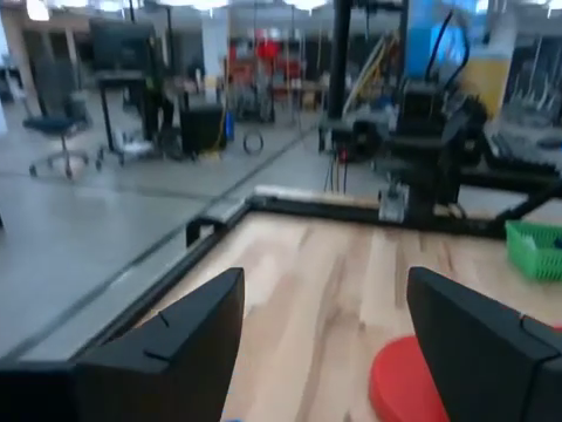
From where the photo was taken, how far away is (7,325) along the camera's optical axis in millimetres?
1746

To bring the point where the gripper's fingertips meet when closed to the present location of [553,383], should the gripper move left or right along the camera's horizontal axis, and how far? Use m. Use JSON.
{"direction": "right", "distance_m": 0.026}

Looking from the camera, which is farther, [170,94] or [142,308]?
[170,94]

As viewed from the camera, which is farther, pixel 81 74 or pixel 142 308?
pixel 81 74

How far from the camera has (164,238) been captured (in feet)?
8.374

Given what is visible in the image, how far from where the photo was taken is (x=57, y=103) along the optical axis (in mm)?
3748

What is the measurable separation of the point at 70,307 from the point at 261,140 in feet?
11.397

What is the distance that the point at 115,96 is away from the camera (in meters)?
4.142

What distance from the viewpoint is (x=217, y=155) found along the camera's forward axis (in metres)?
4.508

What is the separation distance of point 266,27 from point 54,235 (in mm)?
3533

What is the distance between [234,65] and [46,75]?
2125 millimetres

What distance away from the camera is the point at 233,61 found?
16.009 ft

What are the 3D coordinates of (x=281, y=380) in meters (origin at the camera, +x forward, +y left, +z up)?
(0.395, -0.001, -0.177)

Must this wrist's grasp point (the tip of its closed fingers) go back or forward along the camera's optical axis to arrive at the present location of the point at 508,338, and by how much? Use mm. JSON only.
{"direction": "back", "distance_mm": 45}

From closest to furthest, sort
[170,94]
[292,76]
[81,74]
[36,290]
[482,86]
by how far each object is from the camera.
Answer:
[482,86]
[36,290]
[81,74]
[170,94]
[292,76]

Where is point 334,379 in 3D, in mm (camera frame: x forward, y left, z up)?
(394, -56, -177)

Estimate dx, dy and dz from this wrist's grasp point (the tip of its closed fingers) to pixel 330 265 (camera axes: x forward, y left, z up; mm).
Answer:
(509, -67, -69)

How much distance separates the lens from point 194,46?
15.686 ft

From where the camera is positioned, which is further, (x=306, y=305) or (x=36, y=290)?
(x=36, y=290)

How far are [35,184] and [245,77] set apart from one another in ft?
8.907

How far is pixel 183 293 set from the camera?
54.1 centimetres

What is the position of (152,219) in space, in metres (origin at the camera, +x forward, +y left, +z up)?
(2.832, 0.944, -0.065)

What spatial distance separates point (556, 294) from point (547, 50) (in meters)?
4.962

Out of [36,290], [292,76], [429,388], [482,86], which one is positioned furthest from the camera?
[292,76]

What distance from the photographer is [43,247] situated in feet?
7.959

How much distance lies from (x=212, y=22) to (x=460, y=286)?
526.5cm

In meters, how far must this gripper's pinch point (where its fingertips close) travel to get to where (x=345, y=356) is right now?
0.354
